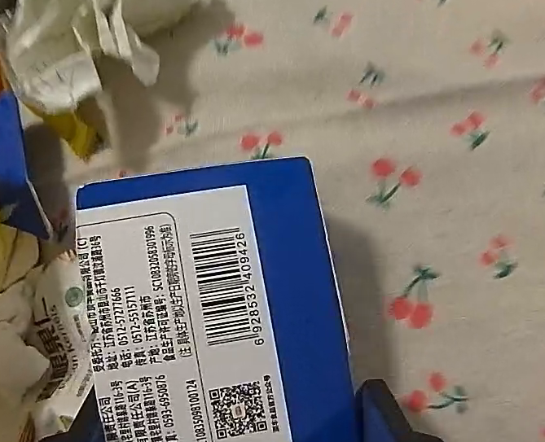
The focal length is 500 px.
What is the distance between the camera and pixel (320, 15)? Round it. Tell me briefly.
Roughly 7 inches.

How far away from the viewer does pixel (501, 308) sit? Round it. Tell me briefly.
Roughly 5 inches from the viewpoint.

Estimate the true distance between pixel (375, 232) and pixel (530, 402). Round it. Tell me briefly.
Best guess: 3 inches.

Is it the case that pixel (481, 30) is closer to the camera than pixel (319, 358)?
No.

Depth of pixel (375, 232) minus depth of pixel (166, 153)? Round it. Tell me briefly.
Close to -1 inch.

